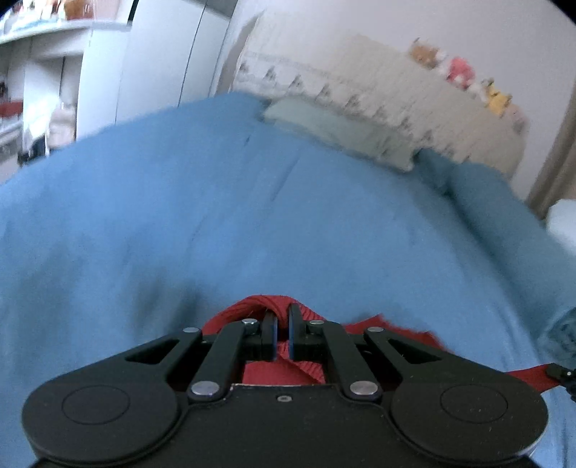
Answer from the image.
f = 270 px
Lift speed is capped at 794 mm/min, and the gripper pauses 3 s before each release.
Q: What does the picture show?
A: A black two-fingered gripper is in front of a bed with a blue cover, with a piece of red fabric near the gripper and soft toys in the background.
Q: need distance the headboard at column 396, row 83 to point column 257, row 135
A: 97.6 centimetres
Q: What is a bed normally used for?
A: A bed is normally used for sleeping or resting.
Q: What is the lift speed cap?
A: The lift speed is capped at 794 mm/min.
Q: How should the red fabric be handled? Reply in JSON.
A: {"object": "red fabric", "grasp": "pinch a raised fold", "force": "gentle", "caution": "lift slowly and avoid catching the bedding"}
Q: how far away is the pillow at column 334, row 126 from the camera in this shot
A: Depth: 99.9 centimetres.
Q: Is the blue bed at column 251, row 223 more distant from the camera than 30 centimetres?
A: Yes.
Q: What's the depth of point column 405, row 173 in this frame?
A: 102.5 centimetres, roughly.
